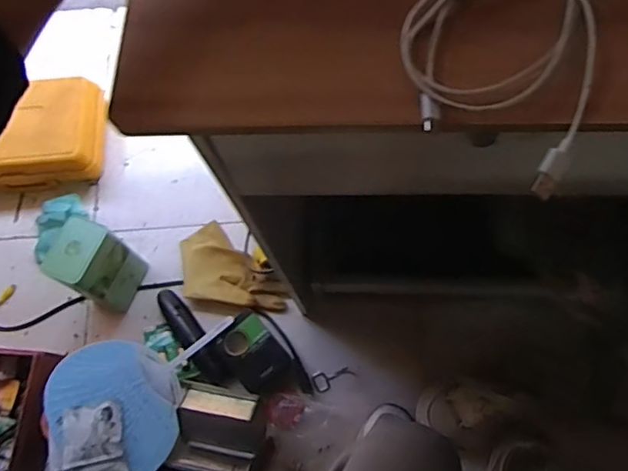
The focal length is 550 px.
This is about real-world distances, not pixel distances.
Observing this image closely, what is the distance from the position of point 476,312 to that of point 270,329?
369mm

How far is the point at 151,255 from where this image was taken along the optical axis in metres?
1.101

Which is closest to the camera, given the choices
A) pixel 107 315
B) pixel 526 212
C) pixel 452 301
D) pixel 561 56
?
pixel 561 56

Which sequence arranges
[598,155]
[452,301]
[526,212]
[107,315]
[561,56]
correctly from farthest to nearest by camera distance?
[107,315] > [452,301] > [526,212] > [598,155] > [561,56]

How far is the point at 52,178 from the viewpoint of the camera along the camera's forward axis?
1.148 m

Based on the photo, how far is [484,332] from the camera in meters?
0.985

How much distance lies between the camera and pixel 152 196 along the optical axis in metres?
1.146

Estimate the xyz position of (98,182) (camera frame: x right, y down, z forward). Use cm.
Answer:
(-44.6, -10.9, 117.0)

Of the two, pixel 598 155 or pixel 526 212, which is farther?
pixel 526 212

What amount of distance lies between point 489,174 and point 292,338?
637mm

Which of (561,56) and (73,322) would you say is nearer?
(561,56)

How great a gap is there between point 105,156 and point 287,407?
0.642m

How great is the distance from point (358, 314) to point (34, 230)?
0.684 metres

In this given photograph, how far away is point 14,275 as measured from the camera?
1.133m

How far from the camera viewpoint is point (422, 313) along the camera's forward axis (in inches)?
39.54

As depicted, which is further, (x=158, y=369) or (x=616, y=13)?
(x=158, y=369)

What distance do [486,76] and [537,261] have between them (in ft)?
2.203

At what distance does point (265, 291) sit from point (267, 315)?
0.047 meters

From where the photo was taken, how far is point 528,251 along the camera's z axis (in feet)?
2.997

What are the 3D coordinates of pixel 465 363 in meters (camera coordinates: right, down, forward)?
(0.279, 0.236, 1.004)

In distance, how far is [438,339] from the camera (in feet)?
3.318

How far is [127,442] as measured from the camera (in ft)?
3.031

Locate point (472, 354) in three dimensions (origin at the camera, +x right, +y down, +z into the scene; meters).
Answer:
(0.290, 0.218, 0.999)
